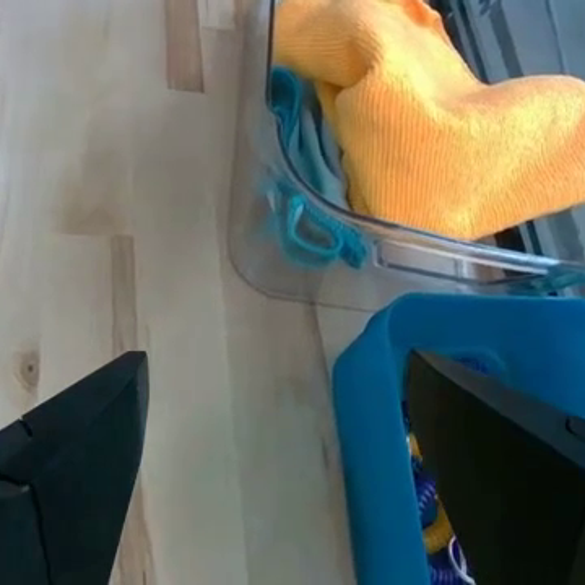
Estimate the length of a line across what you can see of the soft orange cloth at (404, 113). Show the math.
Real span ≈ 15.4 cm
Edges: (275, 48), (581, 202)
Span in pixels = √((581 − 275)² + (202 − 48)²) = 343 px
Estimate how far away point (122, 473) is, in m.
0.089
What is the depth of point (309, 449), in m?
0.257
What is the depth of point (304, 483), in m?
0.251
